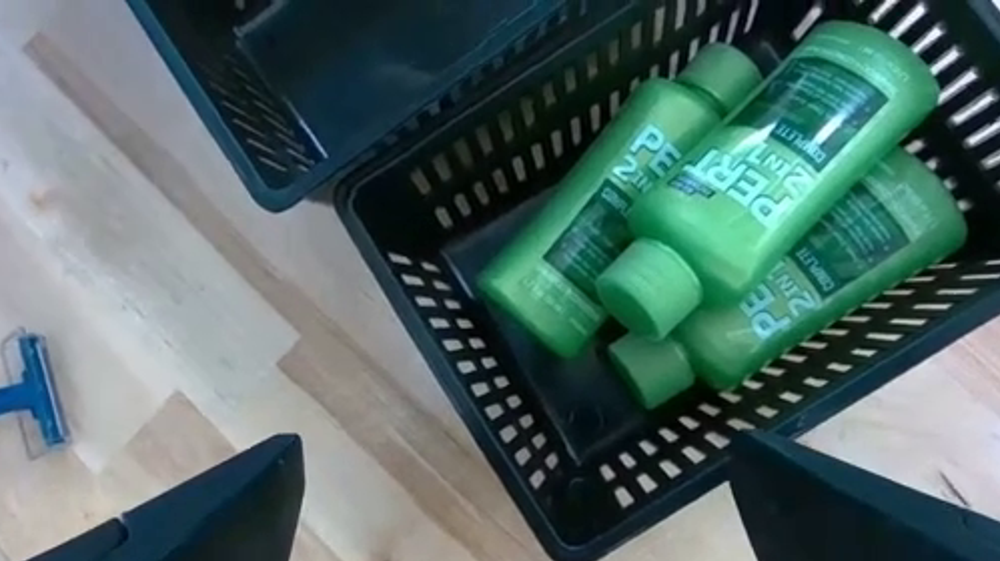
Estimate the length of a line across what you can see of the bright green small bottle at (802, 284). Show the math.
Real size ≈ 9.7 cm
Opposite edges: (637, 398), (944, 187)
Size in pixels = √((944 − 637)² + (398 − 187)²) = 373 px
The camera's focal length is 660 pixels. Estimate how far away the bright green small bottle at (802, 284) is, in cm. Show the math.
Distance from the camera = focal length × real size / size in pixels = 660 × 9.7 / 373 = 17.2 cm
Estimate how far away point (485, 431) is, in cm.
15.5
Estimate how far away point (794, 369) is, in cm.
17.1
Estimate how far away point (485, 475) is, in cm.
21.1
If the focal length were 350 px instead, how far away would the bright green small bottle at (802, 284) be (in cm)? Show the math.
Distance from the camera = focal length × real size / size in pixels = 350 × 9.7 / 373 = 9.1 cm
